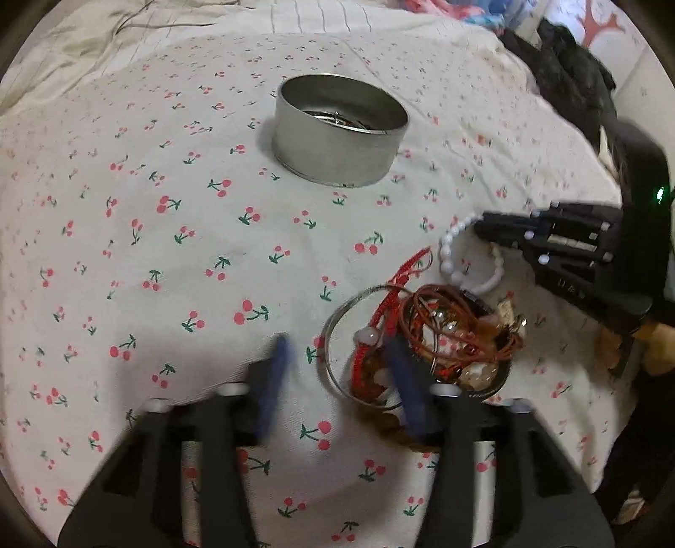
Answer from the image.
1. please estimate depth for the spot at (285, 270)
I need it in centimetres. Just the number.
13.7
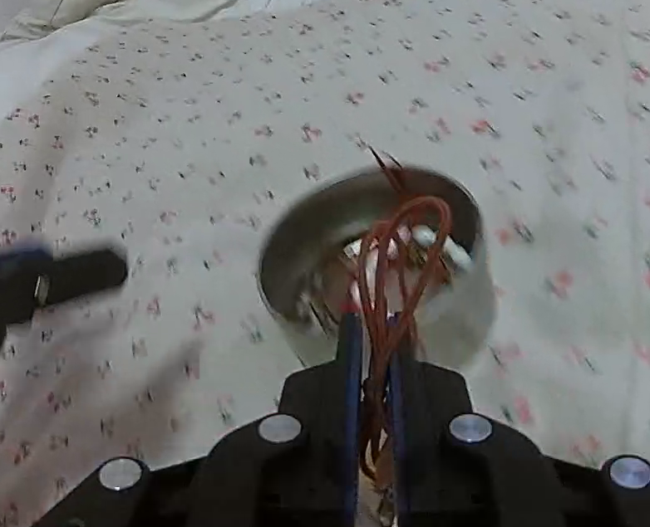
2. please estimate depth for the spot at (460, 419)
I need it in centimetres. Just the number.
8.2
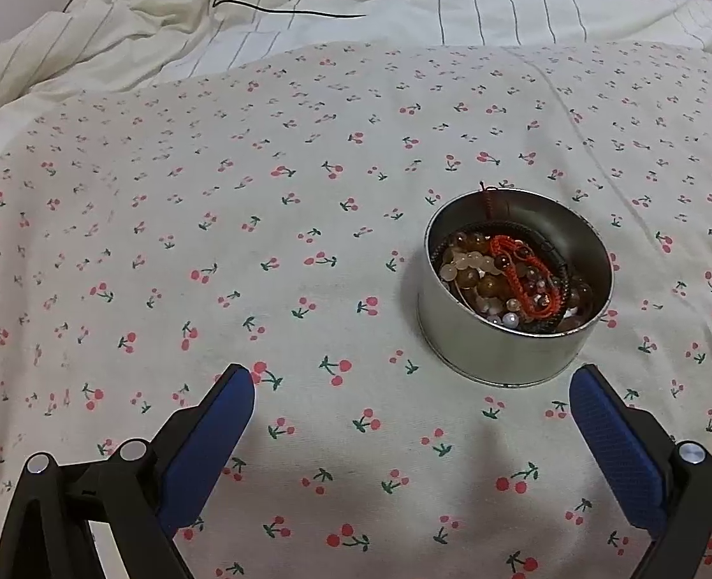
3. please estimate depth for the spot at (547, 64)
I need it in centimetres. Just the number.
33.5
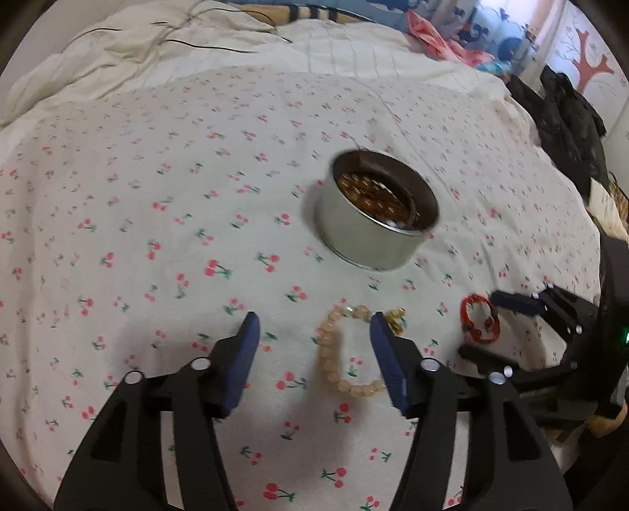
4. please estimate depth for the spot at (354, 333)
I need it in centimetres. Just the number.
15.2
